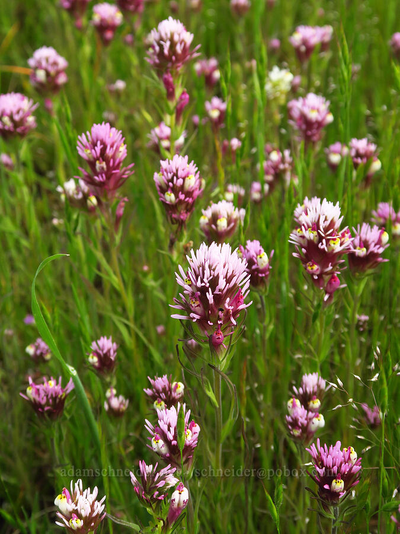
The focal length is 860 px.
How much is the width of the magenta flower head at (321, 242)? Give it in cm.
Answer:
2.5 cm
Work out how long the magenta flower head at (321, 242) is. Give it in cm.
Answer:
4.2 cm
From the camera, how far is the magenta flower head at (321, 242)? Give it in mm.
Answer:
350 mm
